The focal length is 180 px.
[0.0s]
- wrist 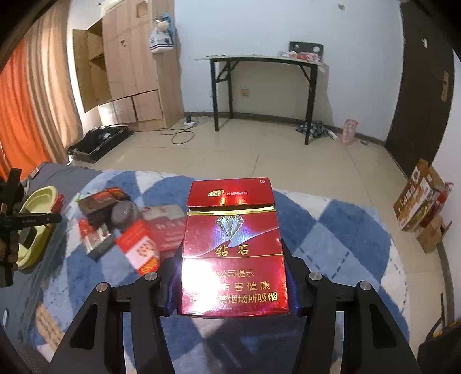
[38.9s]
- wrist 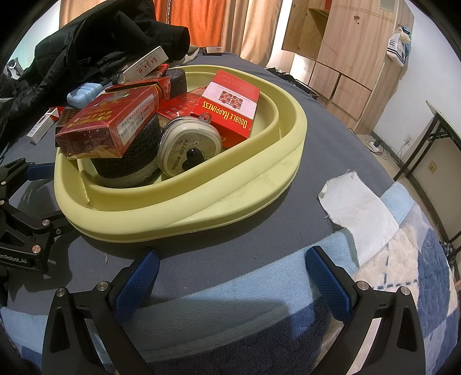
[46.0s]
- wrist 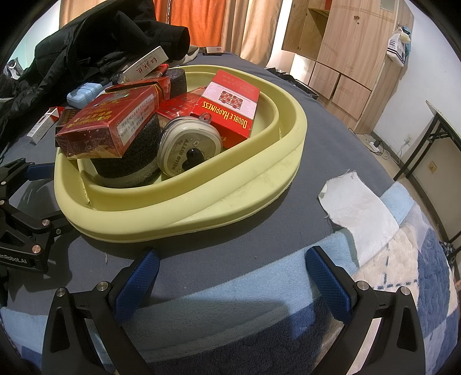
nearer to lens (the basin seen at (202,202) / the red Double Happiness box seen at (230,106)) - the basin
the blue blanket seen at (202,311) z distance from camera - 0.3 feet
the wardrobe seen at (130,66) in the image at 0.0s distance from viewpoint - 4.0 feet
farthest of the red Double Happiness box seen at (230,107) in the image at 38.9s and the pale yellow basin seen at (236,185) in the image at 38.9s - the red Double Happiness box
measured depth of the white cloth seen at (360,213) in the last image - 0.4 feet
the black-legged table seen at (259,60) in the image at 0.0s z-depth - 3.5 feet
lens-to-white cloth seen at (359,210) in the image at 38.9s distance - 0.4 feet
